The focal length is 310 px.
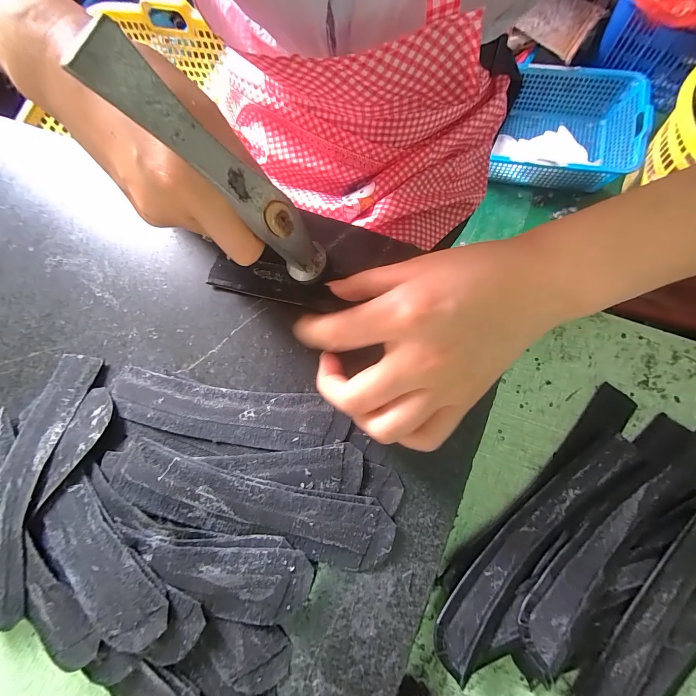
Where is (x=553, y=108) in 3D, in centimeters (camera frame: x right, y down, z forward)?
(70.0, -81.6, 105.1)

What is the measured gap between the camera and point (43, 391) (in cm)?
22.0

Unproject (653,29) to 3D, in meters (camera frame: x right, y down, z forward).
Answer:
(0.882, -0.921, 0.891)

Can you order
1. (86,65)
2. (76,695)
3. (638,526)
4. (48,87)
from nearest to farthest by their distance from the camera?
(86,65)
(48,87)
(638,526)
(76,695)

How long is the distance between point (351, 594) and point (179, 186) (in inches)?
9.18

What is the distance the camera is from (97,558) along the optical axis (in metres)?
0.176

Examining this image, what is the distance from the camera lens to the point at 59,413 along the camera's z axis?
20.9 cm

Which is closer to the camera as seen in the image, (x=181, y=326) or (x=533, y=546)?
(x=533, y=546)

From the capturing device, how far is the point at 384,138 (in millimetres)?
308

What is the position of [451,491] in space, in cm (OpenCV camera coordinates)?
(6.1, 8.4, 18.1)

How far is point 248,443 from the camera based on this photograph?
0.636 ft

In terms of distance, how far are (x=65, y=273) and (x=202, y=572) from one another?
252 mm

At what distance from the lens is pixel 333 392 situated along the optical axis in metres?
0.169

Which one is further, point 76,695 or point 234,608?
point 76,695

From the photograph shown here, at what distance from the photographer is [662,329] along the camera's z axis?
0.214 meters

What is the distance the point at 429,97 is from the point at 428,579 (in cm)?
30.7

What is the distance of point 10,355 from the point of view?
9.29 inches

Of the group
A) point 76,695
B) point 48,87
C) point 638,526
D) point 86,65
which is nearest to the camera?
point 86,65

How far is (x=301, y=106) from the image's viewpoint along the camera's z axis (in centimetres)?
30.0

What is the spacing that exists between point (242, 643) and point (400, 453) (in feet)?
0.442

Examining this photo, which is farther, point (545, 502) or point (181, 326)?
point (181, 326)

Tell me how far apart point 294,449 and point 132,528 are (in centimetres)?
10.4

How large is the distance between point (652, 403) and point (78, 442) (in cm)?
37.2
